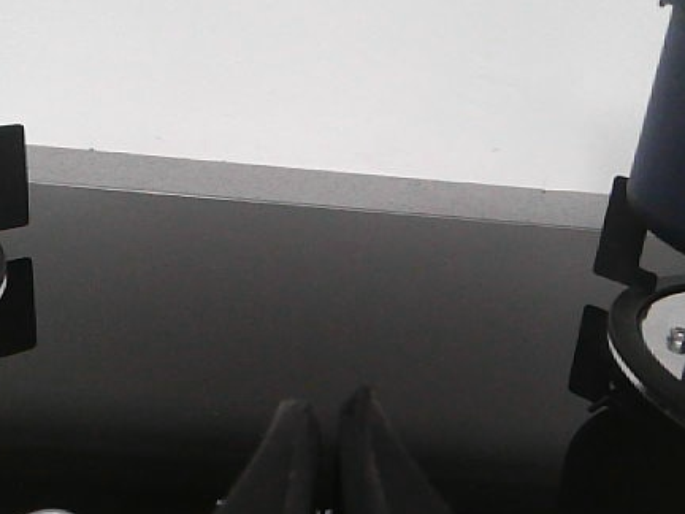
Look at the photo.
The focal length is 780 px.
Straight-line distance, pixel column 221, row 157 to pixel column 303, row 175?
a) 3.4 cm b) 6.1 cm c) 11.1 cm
b
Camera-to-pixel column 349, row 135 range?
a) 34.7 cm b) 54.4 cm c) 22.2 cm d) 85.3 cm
b
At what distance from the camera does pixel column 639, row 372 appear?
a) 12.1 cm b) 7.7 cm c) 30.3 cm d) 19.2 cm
c
